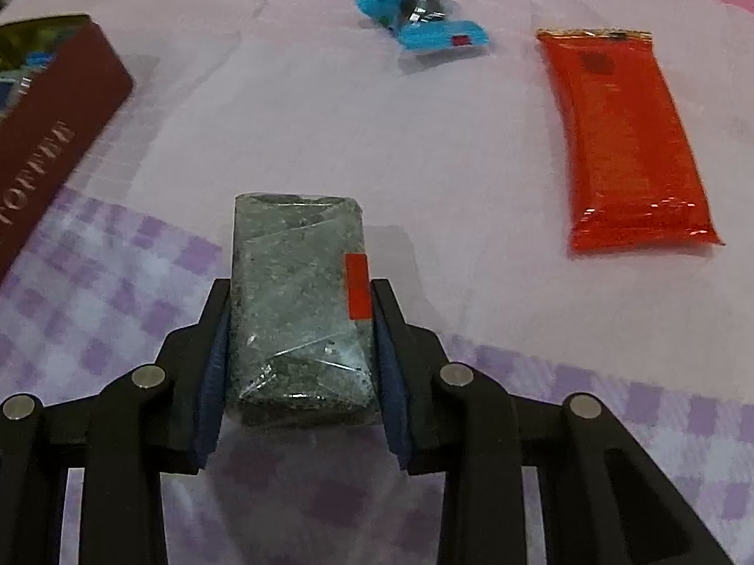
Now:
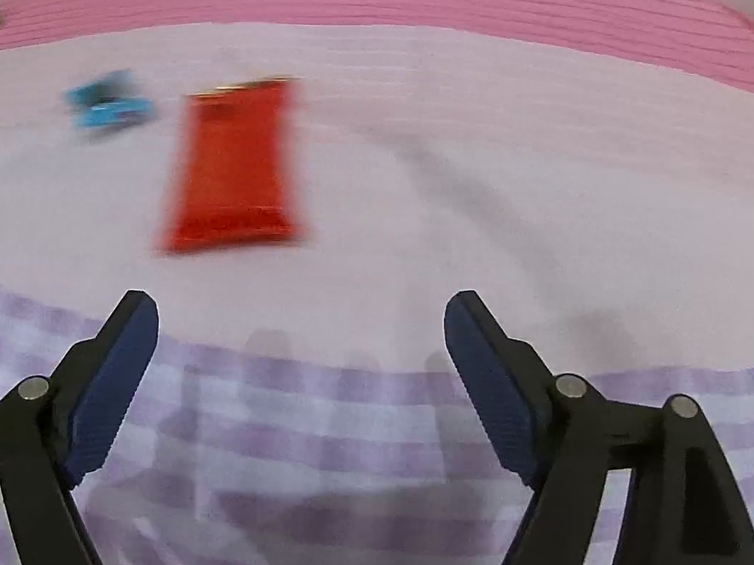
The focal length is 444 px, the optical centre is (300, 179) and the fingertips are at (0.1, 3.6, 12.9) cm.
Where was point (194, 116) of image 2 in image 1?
[557, 61]
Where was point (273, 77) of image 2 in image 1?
[631, 30]
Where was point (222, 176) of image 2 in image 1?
[626, 152]
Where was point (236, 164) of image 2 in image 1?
[639, 138]
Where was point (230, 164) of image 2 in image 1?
[630, 136]
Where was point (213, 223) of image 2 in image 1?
[635, 220]
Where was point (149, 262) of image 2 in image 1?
[545, 263]
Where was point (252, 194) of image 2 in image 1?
[672, 184]
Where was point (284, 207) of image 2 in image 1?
[704, 209]
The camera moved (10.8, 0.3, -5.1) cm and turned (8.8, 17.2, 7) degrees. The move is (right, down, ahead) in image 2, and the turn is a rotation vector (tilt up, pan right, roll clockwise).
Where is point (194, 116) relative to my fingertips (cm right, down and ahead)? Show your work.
Same point in image 1: (557, 61)
Lens distortion: too large to triangulate
Estimated depth: about 23.6 cm
Right of the camera: about -5.8 cm
Down from the camera: about -3.4 cm
Offset = (right, down, depth) - fingertips = (-5.8, -3.4, 23.6) - (0.1, 3.6, 12.9) = (-5.9, -7.0, 10.7) cm
Is that point where the fingertips would close? no
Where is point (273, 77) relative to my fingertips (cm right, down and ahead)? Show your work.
Same point in image 1: (631, 30)
Lens distortion: too large to triangulate
Estimated depth: about 25.6 cm
Right of the camera = (x - centre x) * depth / focal length = (273 - 300) * 25.6 / 444 = -1.6 cm
Down from the camera = (y - centre y) * depth / focal length = (77 - 179) * 25.6 / 444 = -5.9 cm
Offset = (right, down, depth) - fingertips = (-1.6, -5.9, 25.6) - (0.1, 3.6, 12.9) = (-1.7, -9.5, 12.7) cm
Is that point where the fingertips would close? no
